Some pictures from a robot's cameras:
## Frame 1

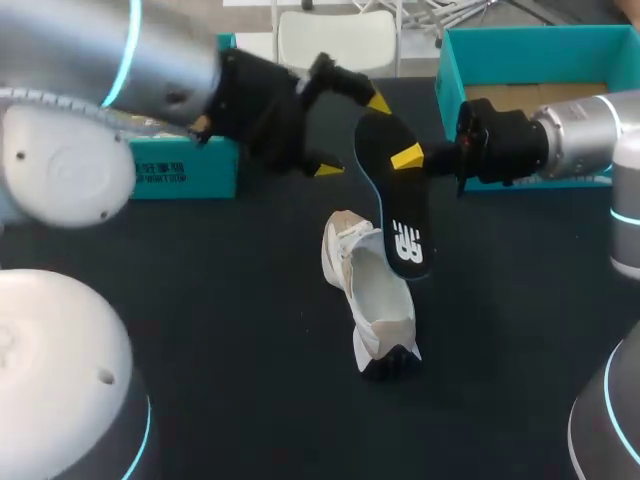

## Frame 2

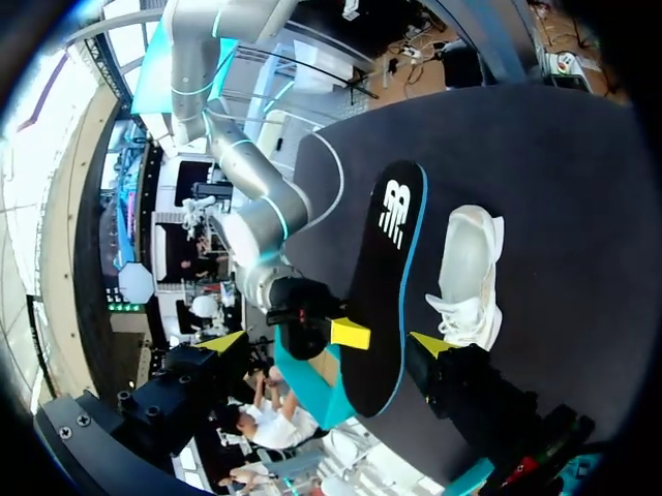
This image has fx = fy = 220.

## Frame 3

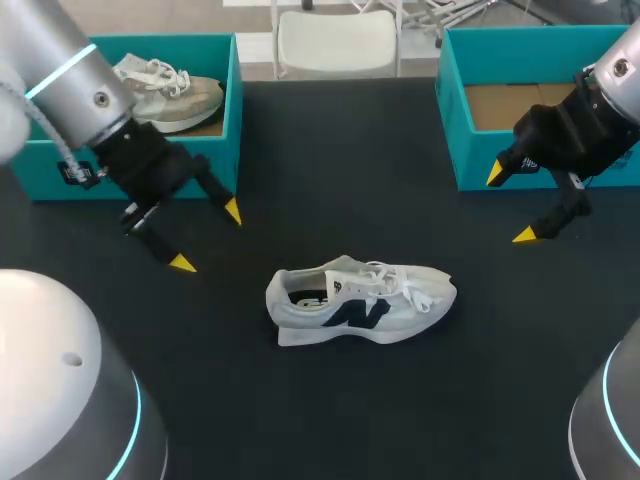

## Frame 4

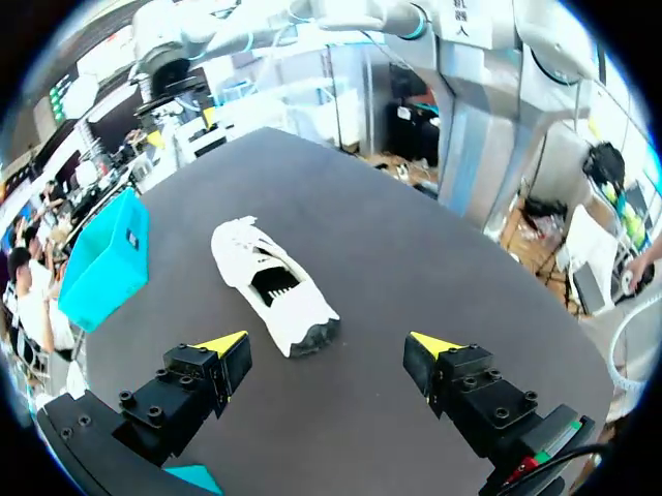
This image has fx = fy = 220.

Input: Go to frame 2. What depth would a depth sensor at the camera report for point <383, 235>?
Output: Point <383, 235> appears at a camera distance of 18.8cm.
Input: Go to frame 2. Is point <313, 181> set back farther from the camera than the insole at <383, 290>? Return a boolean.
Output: true
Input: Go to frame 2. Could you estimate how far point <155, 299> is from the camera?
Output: The camera is separated from point <155, 299> by 466.2cm.
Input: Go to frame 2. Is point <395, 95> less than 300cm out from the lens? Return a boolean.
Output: true
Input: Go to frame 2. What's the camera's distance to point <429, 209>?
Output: Point <429, 209> has a depth from the camera of 42.3cm.
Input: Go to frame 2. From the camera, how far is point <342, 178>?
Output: In camera coordinates, point <342, 178> has a depth of 66.1cm.
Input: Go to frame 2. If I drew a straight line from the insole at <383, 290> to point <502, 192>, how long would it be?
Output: The vector from the insole at <383, 290> to point <502, 192> has a length of 31.5cm.
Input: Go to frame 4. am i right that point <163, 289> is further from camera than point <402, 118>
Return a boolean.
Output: false
